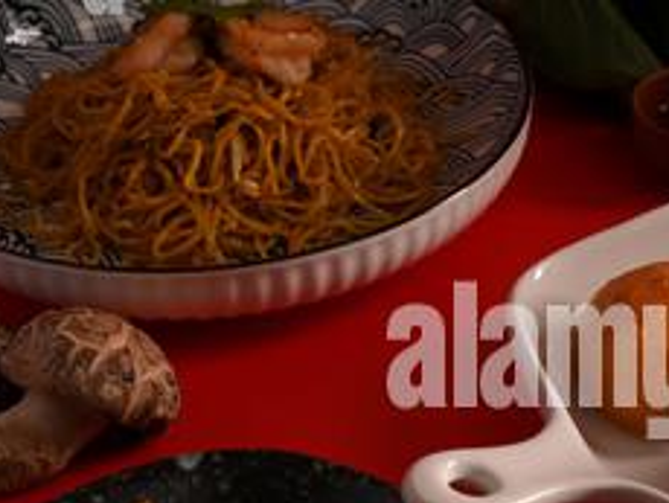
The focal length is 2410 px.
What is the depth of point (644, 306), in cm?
76.8
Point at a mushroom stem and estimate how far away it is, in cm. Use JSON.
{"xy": [27, 443], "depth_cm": 75.9}
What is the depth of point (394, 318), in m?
0.847
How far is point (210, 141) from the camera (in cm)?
84.7
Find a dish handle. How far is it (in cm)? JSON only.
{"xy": [501, 481], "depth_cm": 70.6}
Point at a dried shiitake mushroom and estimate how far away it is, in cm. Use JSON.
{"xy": [71, 396], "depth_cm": 75.0}
